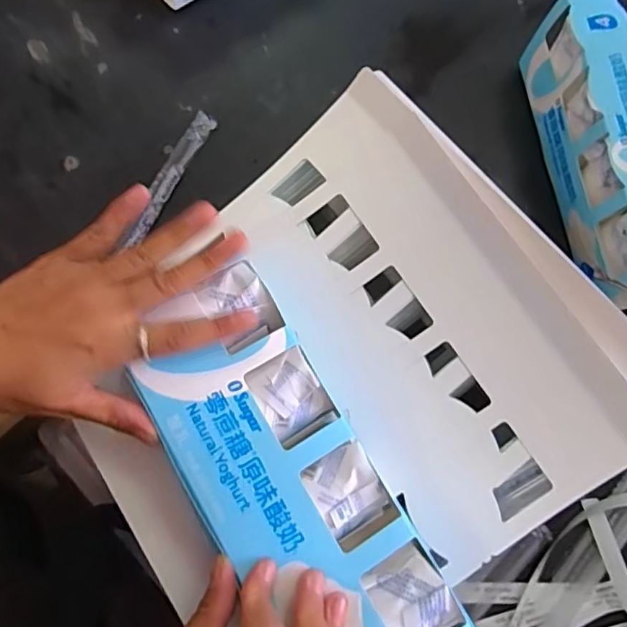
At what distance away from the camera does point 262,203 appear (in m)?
0.411

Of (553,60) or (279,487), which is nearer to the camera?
(279,487)

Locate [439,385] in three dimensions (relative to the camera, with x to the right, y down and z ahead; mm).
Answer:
(86, 48, 377)

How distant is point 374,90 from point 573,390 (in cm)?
24.4

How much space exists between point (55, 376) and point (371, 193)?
0.232 m

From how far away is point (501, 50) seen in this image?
567mm

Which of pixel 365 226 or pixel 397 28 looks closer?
pixel 365 226

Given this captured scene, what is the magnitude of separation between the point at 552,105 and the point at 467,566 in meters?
0.404

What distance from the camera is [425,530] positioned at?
0.363 meters

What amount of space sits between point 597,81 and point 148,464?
464 millimetres

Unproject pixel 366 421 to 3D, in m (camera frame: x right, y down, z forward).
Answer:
(0.037, 0.073, 0.382)

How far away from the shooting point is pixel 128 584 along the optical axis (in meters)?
0.446

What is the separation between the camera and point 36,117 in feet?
1.845

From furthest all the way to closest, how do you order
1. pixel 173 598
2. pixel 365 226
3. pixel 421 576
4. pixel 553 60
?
pixel 553 60
pixel 365 226
pixel 173 598
pixel 421 576

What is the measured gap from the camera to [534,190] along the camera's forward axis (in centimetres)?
57.7

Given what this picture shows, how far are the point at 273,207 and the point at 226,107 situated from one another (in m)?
0.204

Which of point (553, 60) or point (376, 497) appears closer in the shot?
point (376, 497)

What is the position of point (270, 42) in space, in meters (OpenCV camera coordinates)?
(-0.044, -0.285, 0.573)

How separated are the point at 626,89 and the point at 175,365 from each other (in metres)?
0.416

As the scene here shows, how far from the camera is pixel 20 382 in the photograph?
1.007ft

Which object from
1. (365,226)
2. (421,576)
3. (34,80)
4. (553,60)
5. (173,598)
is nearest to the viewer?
(421,576)

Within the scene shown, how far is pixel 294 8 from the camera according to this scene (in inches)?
22.56

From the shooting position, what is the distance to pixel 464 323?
0.372 m
